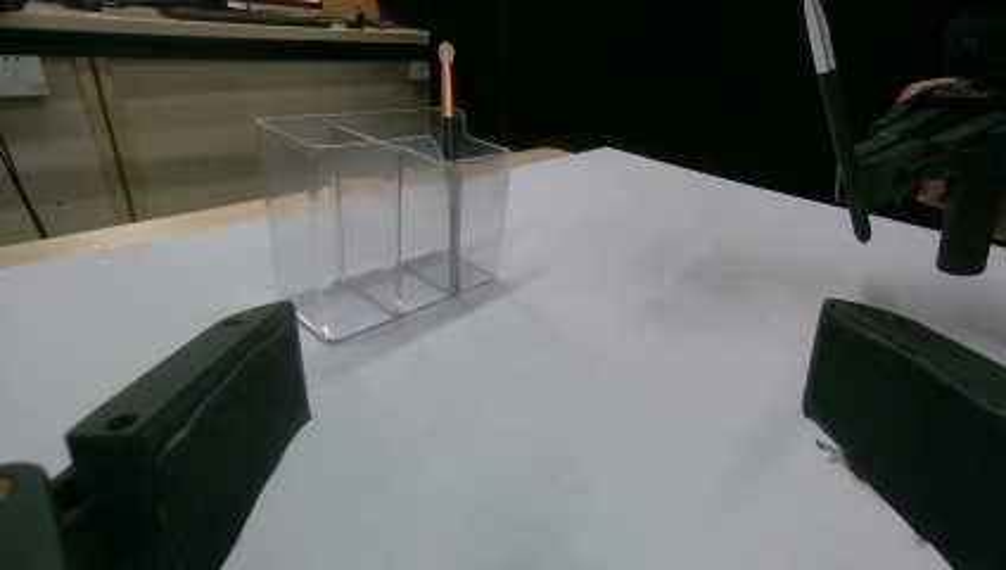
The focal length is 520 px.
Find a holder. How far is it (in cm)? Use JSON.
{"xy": [387, 214], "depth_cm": 25.0}
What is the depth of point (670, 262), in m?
0.400
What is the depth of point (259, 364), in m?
0.076
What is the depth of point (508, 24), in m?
1.508
